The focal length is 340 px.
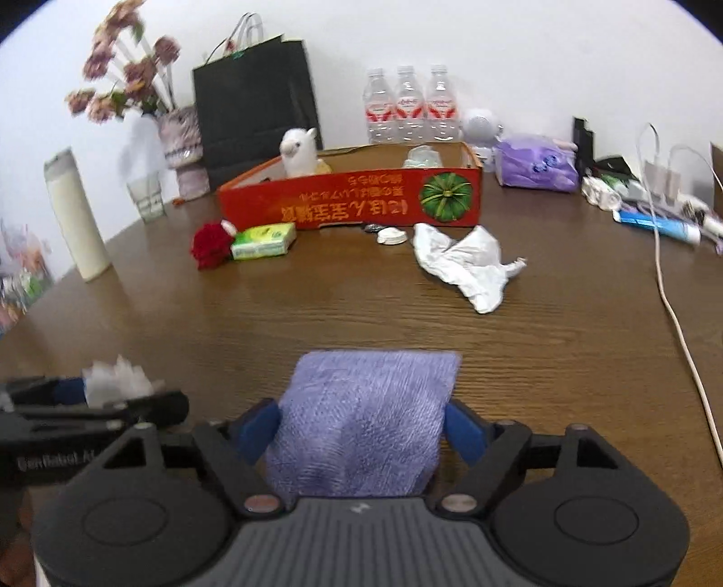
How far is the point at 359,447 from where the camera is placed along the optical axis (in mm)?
119

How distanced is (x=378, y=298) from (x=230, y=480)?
21.0cm

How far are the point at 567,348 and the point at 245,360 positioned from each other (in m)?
0.219

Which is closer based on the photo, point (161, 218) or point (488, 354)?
point (488, 354)

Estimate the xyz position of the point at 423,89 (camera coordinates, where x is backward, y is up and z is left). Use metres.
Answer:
(-0.535, 0.466, -0.122)

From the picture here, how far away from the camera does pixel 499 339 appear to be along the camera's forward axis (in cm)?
20.9

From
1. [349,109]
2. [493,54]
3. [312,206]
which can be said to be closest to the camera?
[312,206]

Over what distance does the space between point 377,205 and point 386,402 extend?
0.282 metres

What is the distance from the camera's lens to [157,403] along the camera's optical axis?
150 millimetres

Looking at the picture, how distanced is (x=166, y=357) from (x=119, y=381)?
0.294 ft

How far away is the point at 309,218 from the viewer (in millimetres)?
383

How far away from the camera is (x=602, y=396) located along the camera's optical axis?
0.518 feet

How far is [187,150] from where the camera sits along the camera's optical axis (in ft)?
2.047

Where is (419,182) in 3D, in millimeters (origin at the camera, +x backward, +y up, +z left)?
(-330, 151, -61)

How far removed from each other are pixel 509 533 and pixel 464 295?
0.726 ft

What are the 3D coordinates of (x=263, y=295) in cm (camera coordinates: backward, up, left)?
(-28.8, 2.6, 8.7)

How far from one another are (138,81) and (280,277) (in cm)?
61.6

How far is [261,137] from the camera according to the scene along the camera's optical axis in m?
0.582

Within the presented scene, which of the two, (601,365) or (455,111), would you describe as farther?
(455,111)

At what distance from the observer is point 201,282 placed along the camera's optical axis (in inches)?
12.92

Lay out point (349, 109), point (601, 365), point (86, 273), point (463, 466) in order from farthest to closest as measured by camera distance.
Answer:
1. point (349, 109)
2. point (86, 273)
3. point (601, 365)
4. point (463, 466)

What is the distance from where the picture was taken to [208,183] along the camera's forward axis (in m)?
0.668

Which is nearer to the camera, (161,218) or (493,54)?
(493,54)
